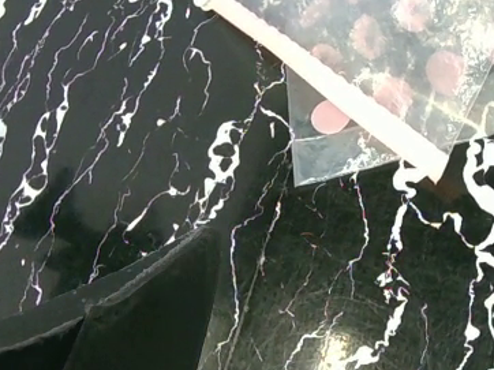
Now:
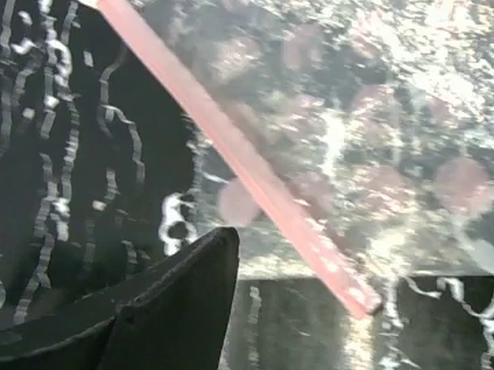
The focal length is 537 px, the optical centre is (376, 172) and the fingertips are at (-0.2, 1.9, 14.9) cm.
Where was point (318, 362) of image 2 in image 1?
[319, 272]
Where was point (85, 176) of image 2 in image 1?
[156, 99]
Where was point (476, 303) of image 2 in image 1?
[472, 237]
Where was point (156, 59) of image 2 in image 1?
[250, 26]
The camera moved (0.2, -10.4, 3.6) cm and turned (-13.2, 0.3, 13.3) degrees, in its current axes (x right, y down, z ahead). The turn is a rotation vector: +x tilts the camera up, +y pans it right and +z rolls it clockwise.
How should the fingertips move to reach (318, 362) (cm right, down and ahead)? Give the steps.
Match in image 1: (319, 272)
Lens distortion: small
Corrected for the turn = (319, 272) rotated by (13.2, -0.3, -13.3) degrees = (327, 159)
Disparity in y = 159 - 362 = -203 px
Pixels from centre = 159 - 172 = -13 px
Depth = (focal length * move down - pixels from centre * move ahead) / disparity = (537 * (-10.4) - (-13) * 3.6) / (-203) = (-5584.8 - (-46.8)) / (-203) = -5538 / (-203) = 27.3 cm
Right of the camera = (x - centre x) * depth / focal length = (318 - 376) * 27.3 / 537 = -2.9 cm
Down from the camera = (y - centre y) * depth / focal length = (362 - 172) * 27.3 / 537 = 9.7 cm
Offset = (right, down, depth) - fingertips = (-2.9, 9.7, 27.3) - (-0.2, 1.9, 14.9) = (-2.7, 7.8, 12.4) cm
If I closed now, would that point be between the fingertips? no
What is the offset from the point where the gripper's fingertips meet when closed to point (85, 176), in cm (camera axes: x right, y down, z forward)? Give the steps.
Match in image 1: (156, 99)
Lens distortion: small
Corrected for the turn = (156, 99) rotated by (13.2, -0.3, -13.3) degrees = (116, 25)
Disparity in y = 25 - 176 = -151 px
Pixels from centre = 25 - 172 = -147 px
Depth = (focal length * move down - pixels from centre * move ahead) / disparity = (537 * (-10.4) - (-147) * 3.6) / (-151) = (-5584.8 - (-529.2)) / (-151) = -5055.6 / (-151) = 33.5 cm
Right of the camera ~ -18.4 cm
Down from the camera ~ 0.3 cm
Offset = (right, down, depth) - fingertips = (-18.4, 0.3, 33.5) - (-0.2, 1.9, 14.9) = (-18.2, -1.6, 18.6) cm
If I closed now, would that point be between the fingertips? no
